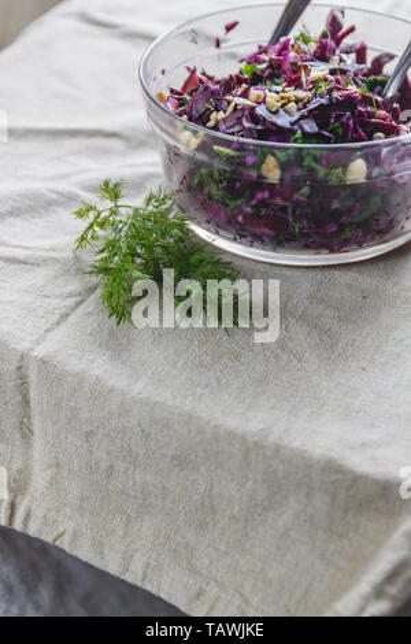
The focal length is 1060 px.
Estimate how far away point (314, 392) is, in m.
0.56
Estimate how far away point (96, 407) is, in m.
0.57
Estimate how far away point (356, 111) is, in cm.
59.6
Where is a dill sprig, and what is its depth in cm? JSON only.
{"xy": [143, 247], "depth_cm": 60.7}
